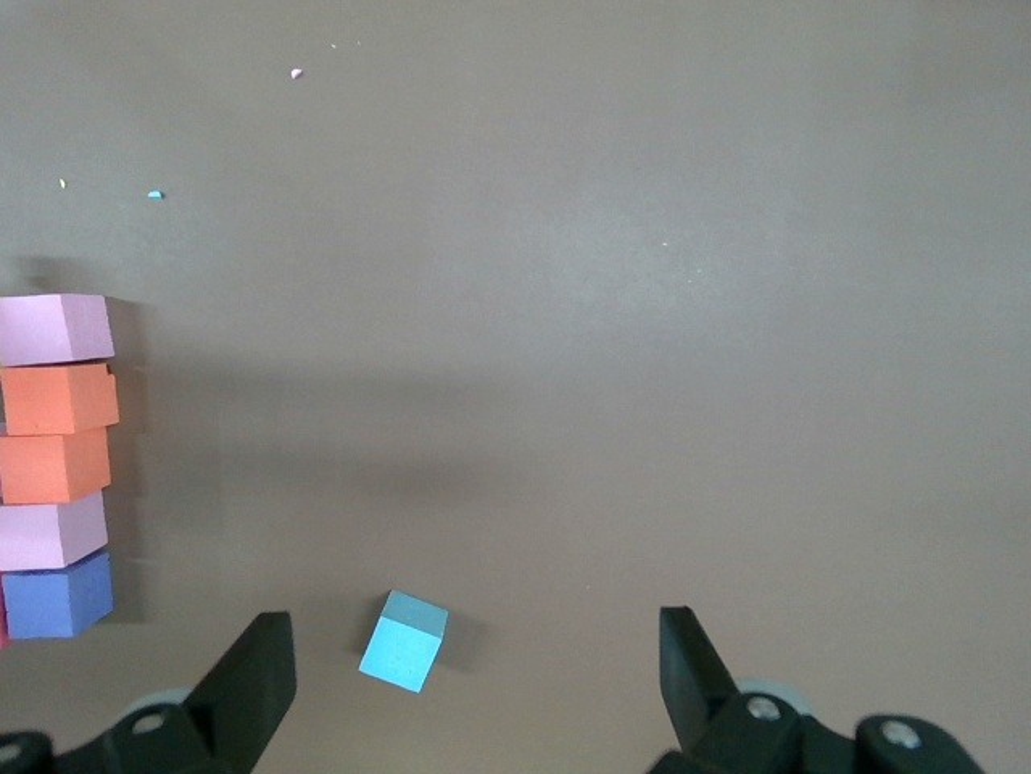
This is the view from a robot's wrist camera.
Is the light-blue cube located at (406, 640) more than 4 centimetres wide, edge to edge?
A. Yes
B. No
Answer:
A.
